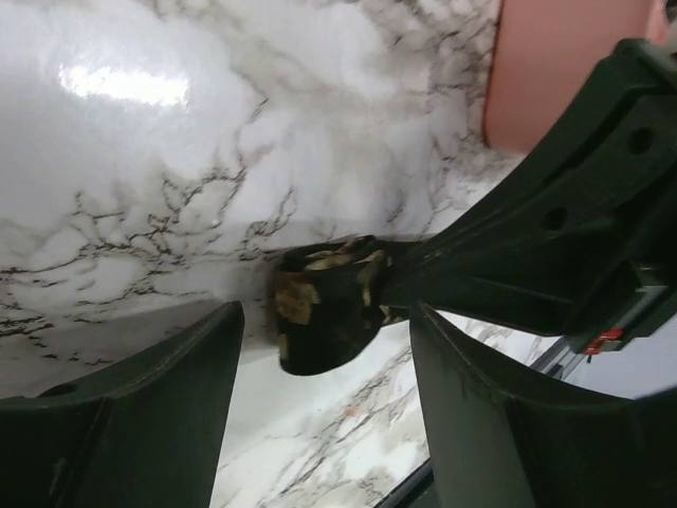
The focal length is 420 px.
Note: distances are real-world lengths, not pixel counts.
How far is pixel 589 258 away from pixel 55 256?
173 millimetres

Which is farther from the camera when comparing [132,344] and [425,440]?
[425,440]

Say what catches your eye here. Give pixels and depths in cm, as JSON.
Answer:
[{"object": "small coil", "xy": [323, 312], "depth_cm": 14.9}]

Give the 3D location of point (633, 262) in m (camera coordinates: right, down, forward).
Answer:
(0.099, 0.001, 0.140)

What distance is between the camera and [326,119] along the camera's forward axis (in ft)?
0.564

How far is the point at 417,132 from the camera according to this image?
8.72 inches

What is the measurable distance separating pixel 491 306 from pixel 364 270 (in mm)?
63

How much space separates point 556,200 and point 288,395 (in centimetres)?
13.9

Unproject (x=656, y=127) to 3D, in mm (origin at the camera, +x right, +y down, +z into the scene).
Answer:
(86, -36, 112)

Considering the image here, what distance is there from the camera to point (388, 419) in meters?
0.270

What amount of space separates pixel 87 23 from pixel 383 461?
0.915 ft

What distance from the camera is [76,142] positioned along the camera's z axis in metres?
0.109

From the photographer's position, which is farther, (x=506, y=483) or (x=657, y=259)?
(x=657, y=259)

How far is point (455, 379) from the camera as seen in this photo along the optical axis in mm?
91

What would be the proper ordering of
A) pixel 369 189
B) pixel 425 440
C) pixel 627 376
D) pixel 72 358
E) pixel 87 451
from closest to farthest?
pixel 87 451, pixel 72 358, pixel 369 189, pixel 425 440, pixel 627 376

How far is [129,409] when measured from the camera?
71 mm

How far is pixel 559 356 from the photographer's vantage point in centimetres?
60.6

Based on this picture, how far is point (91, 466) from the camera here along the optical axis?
6.1cm
